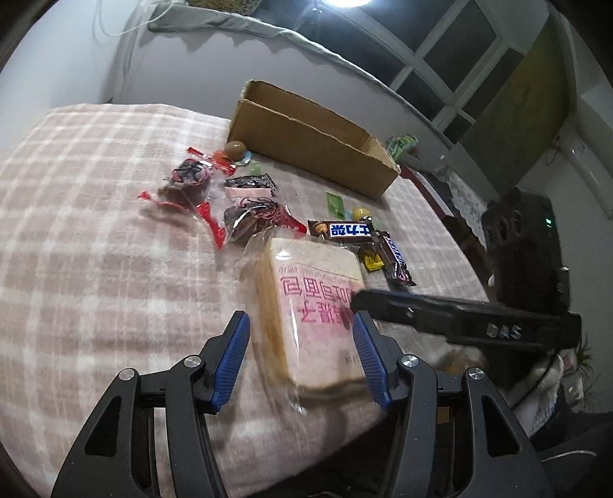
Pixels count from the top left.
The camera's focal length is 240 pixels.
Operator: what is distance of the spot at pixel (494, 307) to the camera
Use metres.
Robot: approx. 0.087 metres
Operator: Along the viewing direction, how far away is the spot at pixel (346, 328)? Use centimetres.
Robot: approx. 13.6 centimetres
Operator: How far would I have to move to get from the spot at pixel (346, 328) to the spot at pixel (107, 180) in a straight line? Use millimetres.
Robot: approx. 233 millimetres
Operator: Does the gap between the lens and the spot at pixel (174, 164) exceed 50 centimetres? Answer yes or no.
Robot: no
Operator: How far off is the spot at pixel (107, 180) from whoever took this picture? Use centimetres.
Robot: approx. 15.2 centimetres
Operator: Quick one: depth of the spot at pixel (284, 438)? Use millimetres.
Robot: approx. 110 millimetres
